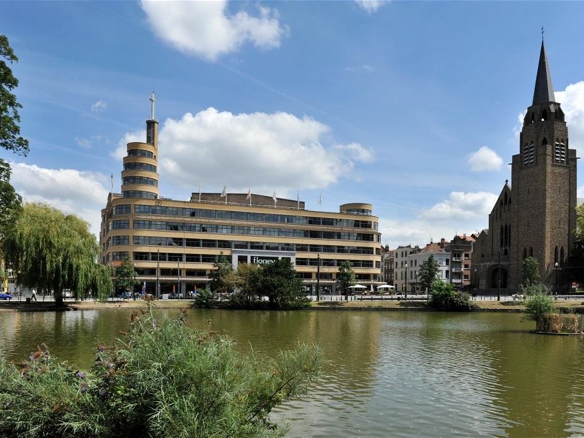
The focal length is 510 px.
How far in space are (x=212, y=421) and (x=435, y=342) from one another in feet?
81.3

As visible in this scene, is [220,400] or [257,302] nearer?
[220,400]

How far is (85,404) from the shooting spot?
7.27m

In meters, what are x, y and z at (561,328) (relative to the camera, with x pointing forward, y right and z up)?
(33.78, 17.79, -7.22)

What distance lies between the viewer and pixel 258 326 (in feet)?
121

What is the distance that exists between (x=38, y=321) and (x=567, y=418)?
118 ft

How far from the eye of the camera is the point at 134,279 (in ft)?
239

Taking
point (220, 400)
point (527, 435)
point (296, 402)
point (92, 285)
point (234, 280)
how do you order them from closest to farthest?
point (220, 400) < point (527, 435) < point (296, 402) < point (92, 285) < point (234, 280)

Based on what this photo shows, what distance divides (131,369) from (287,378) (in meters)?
2.45

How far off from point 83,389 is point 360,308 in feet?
183

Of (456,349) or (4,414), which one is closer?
(4,414)

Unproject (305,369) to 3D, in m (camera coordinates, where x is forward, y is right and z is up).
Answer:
(8.18, 0.21, -2.42)

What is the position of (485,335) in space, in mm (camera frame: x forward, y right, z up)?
(32464, 12321, -7428)

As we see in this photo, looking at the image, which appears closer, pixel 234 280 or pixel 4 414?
pixel 4 414

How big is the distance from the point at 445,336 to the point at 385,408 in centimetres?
1990

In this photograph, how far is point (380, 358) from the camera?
22717mm

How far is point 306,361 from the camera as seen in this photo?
820 cm

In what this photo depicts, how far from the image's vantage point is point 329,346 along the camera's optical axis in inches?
1033

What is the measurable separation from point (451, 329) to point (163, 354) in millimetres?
34107

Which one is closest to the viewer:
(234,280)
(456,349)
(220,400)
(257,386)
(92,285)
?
(220,400)

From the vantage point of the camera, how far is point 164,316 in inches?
302

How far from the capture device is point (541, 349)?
25.8 metres

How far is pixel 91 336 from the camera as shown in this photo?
28.0m
